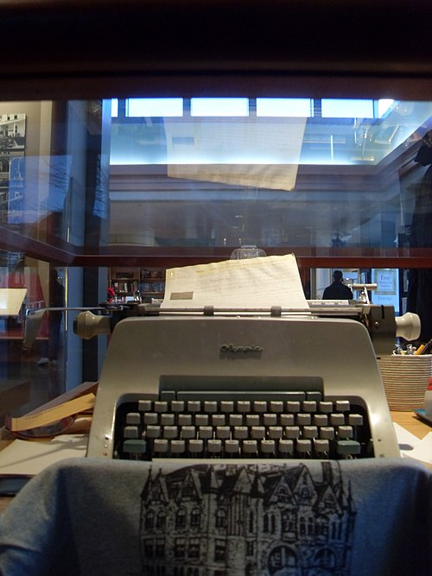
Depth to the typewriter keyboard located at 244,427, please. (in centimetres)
58.1 cm

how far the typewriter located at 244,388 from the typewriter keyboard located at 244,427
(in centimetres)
5.6 cm

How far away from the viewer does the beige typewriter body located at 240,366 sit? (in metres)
0.622 m

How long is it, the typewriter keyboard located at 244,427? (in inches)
11.3 in

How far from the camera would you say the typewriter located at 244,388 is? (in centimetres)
62.2 cm

